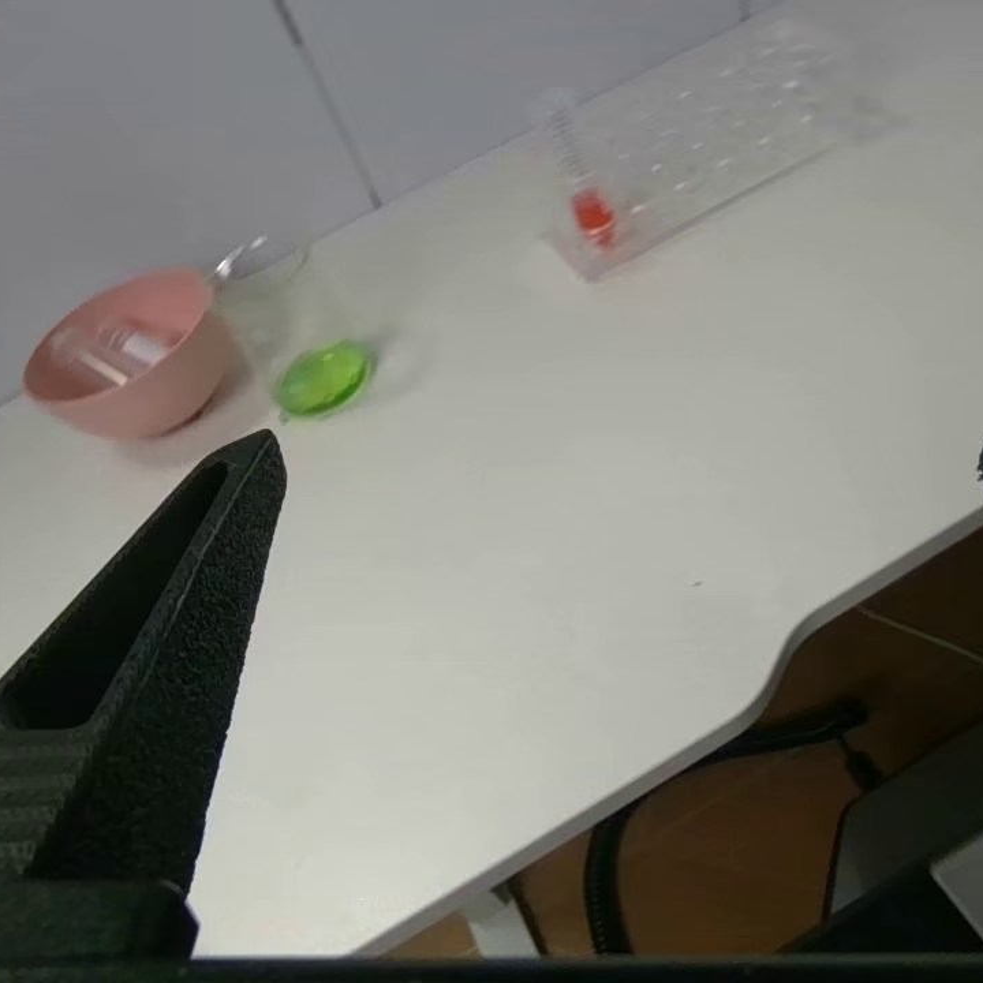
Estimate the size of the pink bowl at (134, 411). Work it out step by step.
Actual size ≈ 13.5 cm
Edges: (38, 403), (222, 324)
Apparent size = sqrt((222 - 38)^2 + (403 - 324)^2) = 200 px
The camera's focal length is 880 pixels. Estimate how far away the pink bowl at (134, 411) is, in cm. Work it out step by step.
Distance from the camera = focal length * actual size / apparent size = 880 * 13.5 / 200 = 59.4 cm
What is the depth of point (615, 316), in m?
0.60
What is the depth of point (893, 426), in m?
0.49
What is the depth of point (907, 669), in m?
1.18
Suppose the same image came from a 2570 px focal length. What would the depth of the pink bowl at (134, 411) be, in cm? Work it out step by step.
Distance from the camera = focal length * actual size / apparent size = 2570 * 13.5 / 200 = 173.5 cm
